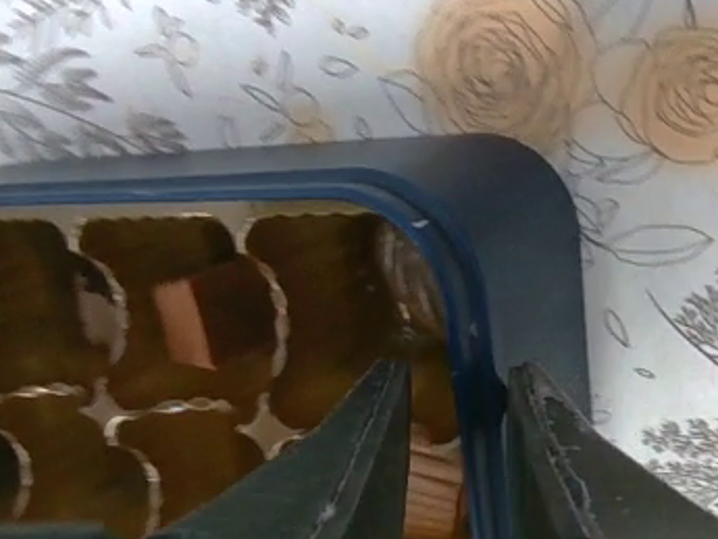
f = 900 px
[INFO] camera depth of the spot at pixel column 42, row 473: 24 cm
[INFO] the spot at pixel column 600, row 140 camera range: 18 cm
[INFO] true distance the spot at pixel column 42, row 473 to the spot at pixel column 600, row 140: 16 cm
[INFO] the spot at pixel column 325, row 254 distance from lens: 20 cm
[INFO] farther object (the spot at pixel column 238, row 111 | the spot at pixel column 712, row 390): The spot at pixel column 238, row 111
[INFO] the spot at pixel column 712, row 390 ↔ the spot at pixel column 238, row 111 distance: 13 cm
